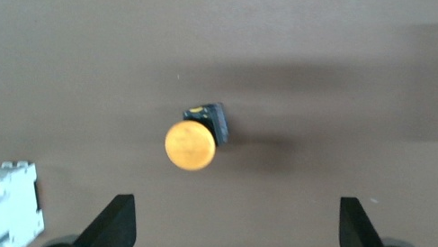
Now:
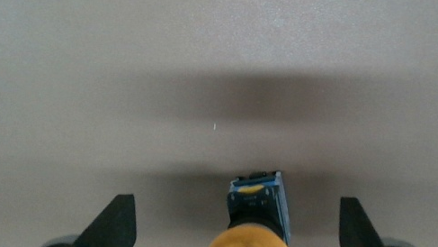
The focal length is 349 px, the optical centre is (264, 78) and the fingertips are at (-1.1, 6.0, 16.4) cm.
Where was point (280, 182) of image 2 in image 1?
[219, 108]
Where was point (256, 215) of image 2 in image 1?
[197, 121]
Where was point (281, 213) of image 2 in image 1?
[216, 123]
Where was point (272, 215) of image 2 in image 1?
[208, 123]
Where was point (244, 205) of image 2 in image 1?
[193, 119]
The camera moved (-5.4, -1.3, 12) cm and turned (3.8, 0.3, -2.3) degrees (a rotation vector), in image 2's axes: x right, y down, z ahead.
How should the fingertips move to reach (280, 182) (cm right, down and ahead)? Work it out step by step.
In image 1: (219, 108)
Lens distortion: small
With the camera's turn undone = (219, 108) rotated by (-3.8, -0.3, 2.3) degrees = (215, 130)
Shift in x = 215 − 280 = -65 px
Pixels from centre = 215 − 264 = -49 px
Depth = (focal length × move right − pixels from centre × move ahead) / shift = (349 × (-5.4) − (-49) × 12) / (-65) = (-1884.6 − (-588)) / (-65) = -1296.6 / (-65) = 19.9 cm
Right of the camera = (x − centre x) × depth / focal length = (280 − 264) × 19.9 / 349 = 0.9 cm
Down from the camera = (y − centre y) × depth / focal length = (182 − 78) × 19.9 / 349 = 5.9 cm
Offset = (right, down, depth) − fingertips = (0.9, 5.9, 19.9) − (-1.1, 6.0, 16.4) = (2.0, -0.1, 3.5) cm
Between the fingers? no
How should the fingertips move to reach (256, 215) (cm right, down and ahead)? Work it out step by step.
In image 1: (197, 121)
Lens distortion: small
With the camera's turn undone = (197, 121) rotated by (-3.8, -0.3, 2.3) degrees = (192, 142)
Shift in y = 142 − 215 = -73 px
Pixels from centre = 142 − 78 = 64 px
Depth = (focal length × move down − pixels from centre × move ahead) / shift = (349 × (-1.3) − 64 × 12) / (-73) = (-453.7 − 768) / (-73) = -1221.7 / (-73) = 16.7 cm
Right of the camera = (x − centre x) × depth / focal length = (256 − 264) × 16.7 / 349 = -0.4 cm
Down from the camera = (y − centre y) × depth / focal length = (215 − 78) × 16.7 / 349 = 6.6 cm
Offset = (right, down, depth) − fingertips = (-0.4, 6.6, 16.7) − (-1.1, 6.0, 16.4) = (0.7, 0.6, 0.3) cm
Between the fingers? yes
